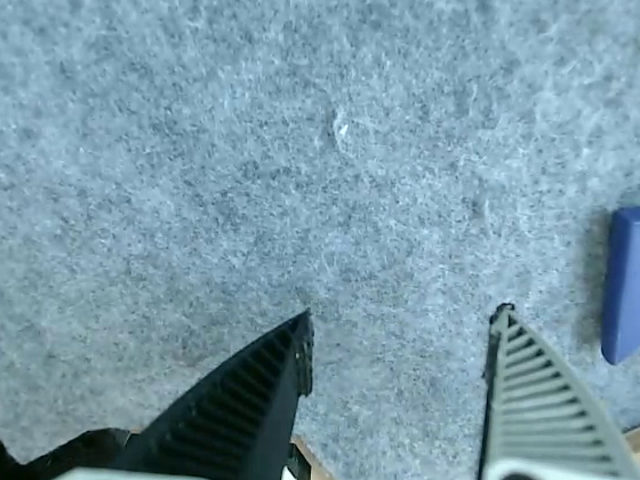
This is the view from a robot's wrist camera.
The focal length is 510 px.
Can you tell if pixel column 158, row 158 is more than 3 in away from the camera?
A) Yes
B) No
A)
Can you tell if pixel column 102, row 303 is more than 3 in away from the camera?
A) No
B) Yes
B)
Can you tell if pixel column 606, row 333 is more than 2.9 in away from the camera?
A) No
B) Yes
B)
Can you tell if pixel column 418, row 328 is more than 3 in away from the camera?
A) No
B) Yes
B)
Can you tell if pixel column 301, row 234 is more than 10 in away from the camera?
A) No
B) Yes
A)
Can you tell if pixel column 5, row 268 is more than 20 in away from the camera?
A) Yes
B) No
B)
